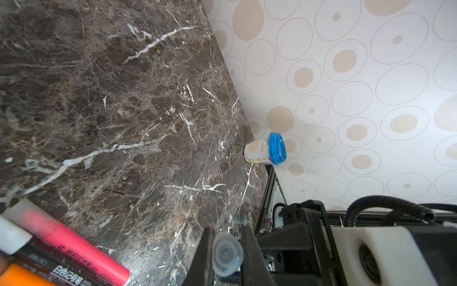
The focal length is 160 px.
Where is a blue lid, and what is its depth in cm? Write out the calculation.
Location: (276, 147)
Opposite edges: (274, 132), (279, 164)
Span in pixels = sqrt((279 - 274)^2 + (164 - 132)^2) = 32 px
Actual span ≈ 9.0 cm
Depth = focal length * actual span / span in pixels = 160 * 9.0 / 32 = 45.0 cm
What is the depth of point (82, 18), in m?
0.209
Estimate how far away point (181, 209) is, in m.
0.280
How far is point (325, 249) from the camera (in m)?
0.141
